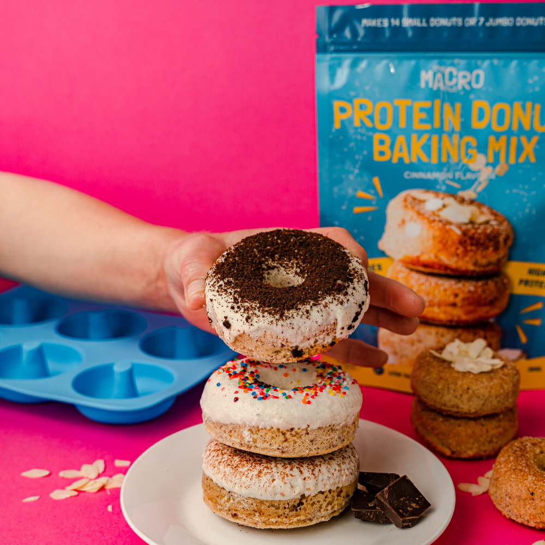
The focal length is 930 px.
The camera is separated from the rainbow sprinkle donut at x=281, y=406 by 469 millimeters.
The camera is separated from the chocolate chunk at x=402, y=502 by 473 millimeters.
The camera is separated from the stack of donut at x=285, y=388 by 507 millimeters.
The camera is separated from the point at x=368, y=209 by 635 millimeters.
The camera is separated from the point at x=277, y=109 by 759 millimeters.
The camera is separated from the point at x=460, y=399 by 550 millimeters.
